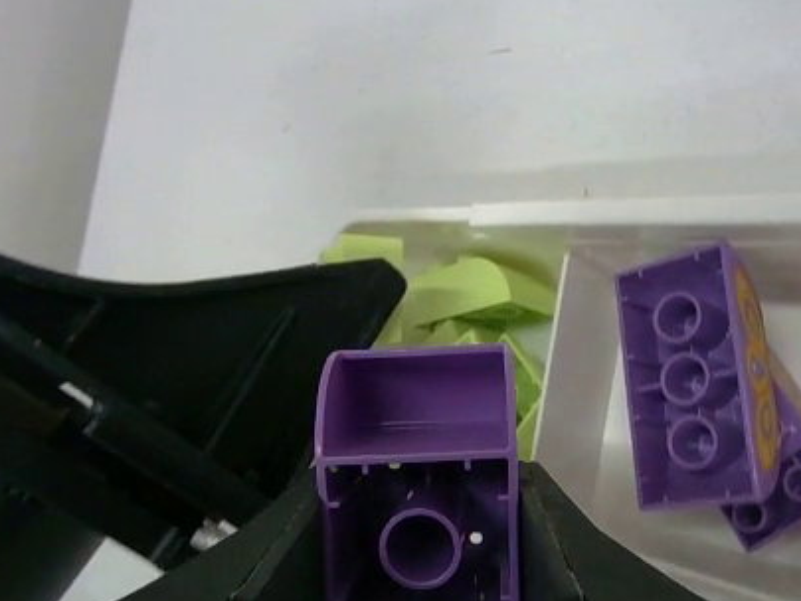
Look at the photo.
Ignore everything else; how wide is the purple brick near <693, 323>?
(a) 1.7 centimetres
(b) 0.8 centimetres
(c) 3.5 centimetres
(d) 0.4 centimetres
c
The purple brick near <693, 323>: how long?
(a) 2.8 centimetres
(b) 6.2 centimetres
b
